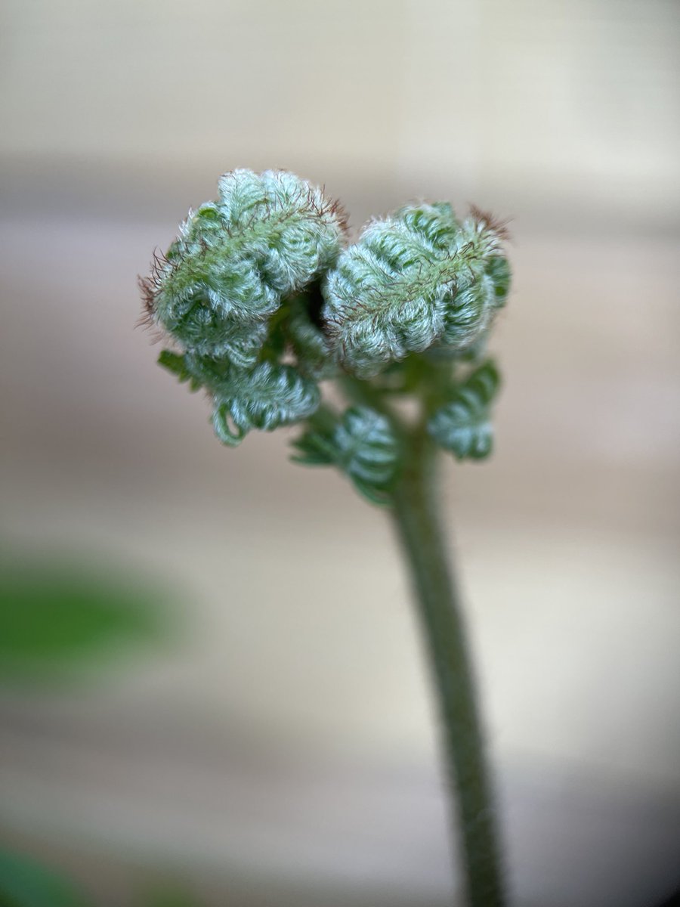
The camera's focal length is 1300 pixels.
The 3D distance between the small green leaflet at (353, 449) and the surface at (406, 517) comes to 1.1cm.
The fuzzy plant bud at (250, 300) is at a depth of 11.0cm.
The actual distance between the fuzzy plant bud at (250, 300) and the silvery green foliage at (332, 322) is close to 0.7cm.
